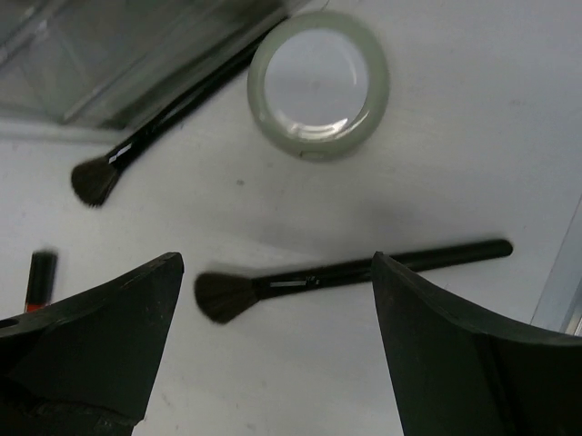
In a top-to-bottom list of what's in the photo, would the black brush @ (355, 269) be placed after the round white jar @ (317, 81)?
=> Yes.
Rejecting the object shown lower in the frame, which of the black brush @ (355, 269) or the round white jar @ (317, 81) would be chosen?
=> The round white jar.
